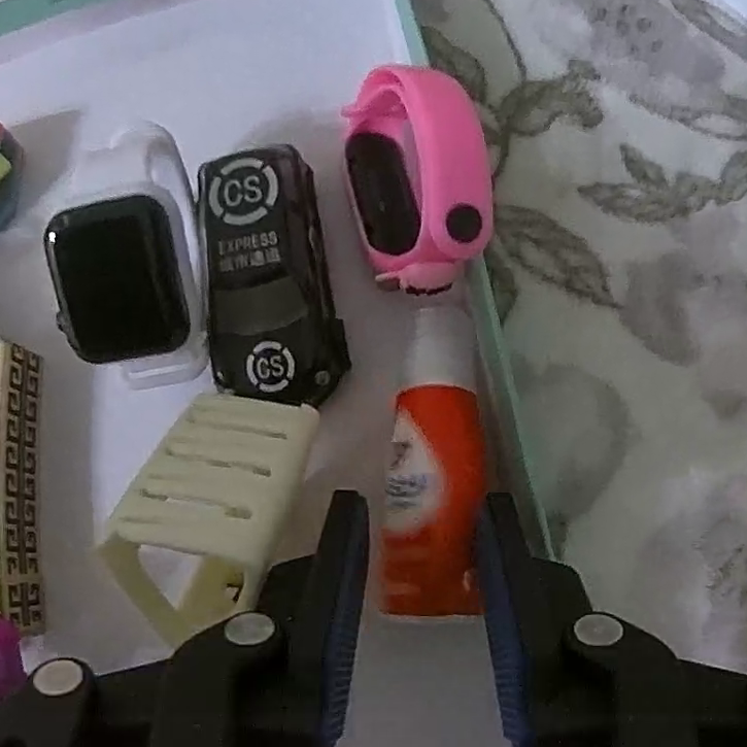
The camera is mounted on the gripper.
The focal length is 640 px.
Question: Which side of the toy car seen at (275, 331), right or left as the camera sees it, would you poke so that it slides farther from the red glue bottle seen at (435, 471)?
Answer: Right.

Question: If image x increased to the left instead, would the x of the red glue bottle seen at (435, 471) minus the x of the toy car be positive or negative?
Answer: Negative.

